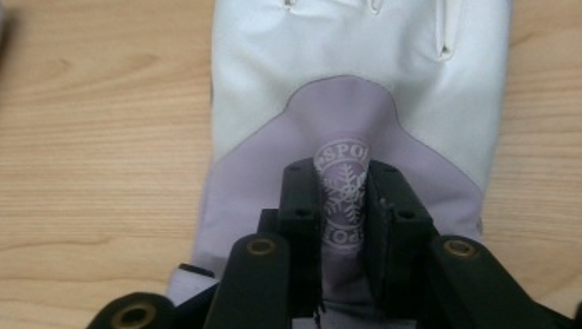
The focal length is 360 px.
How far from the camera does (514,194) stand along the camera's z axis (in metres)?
0.14

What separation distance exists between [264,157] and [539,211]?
4.20 inches

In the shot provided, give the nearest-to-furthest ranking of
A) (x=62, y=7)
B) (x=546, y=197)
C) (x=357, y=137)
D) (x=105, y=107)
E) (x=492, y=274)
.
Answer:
(x=492, y=274) → (x=357, y=137) → (x=546, y=197) → (x=105, y=107) → (x=62, y=7)

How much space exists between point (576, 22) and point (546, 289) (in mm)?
123

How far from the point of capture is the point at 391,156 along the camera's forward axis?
0.10m

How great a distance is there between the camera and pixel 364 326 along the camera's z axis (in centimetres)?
7.7

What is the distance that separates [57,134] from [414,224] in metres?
0.18

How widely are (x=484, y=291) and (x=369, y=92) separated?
5.2 centimetres

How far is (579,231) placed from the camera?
126 millimetres

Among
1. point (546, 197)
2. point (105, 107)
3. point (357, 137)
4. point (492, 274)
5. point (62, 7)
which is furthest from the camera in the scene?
point (62, 7)

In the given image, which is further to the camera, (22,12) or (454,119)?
(22,12)

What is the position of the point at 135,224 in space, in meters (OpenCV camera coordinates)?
(-0.066, 0.026, 0.155)

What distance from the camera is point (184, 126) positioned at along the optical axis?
0.564 ft

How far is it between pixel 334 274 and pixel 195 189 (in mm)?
89

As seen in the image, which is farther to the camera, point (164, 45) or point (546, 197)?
point (164, 45)

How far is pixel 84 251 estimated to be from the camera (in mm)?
154

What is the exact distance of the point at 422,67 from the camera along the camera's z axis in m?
0.09

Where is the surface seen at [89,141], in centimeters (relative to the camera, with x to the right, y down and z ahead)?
(-9.7, -1.1, 17.7)

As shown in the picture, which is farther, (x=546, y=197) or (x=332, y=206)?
(x=546, y=197)

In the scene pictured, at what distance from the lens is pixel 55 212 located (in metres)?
0.16

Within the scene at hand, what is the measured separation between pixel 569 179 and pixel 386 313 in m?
0.11

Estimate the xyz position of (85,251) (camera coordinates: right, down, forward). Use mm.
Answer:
(-86, 37, 154)

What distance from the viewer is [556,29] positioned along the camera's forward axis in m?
0.16
